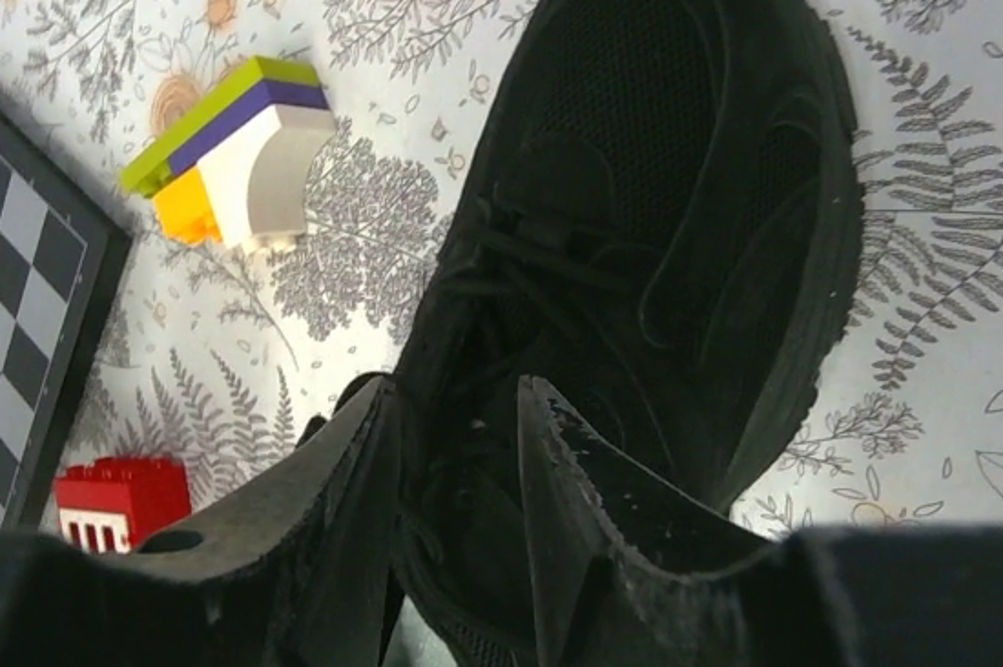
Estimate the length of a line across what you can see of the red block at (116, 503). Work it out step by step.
Real span: about 6.6 cm
Edge pixels: (59, 513), (187, 493)
Span in the image = sqrt((187 - 59)^2 + (513 - 493)^2) = 130 px
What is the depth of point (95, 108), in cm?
39.6
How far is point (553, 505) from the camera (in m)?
0.098
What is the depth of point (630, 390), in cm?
18.1
